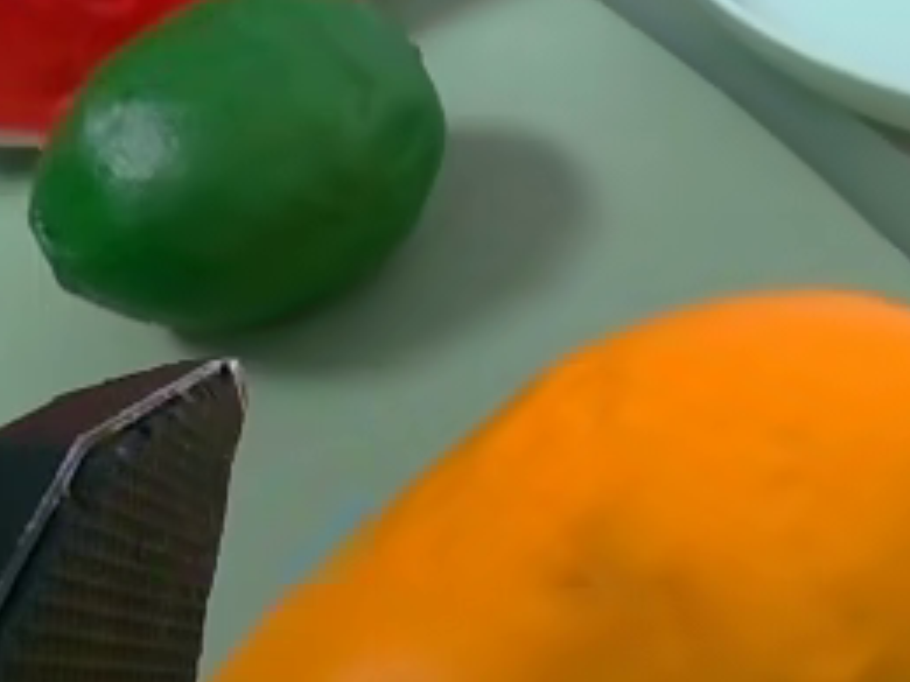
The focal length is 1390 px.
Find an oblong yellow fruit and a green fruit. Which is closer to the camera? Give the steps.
Oblong yellow fruit: pixel (705, 564), depth ≈ 15.0 cm
Green fruit: pixel (243, 162), depth ≈ 21.5 cm
Comparison: 15.0 < 21.5
Answer: oblong yellow fruit
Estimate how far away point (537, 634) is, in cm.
14.5
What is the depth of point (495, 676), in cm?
14.3
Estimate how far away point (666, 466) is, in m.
0.16
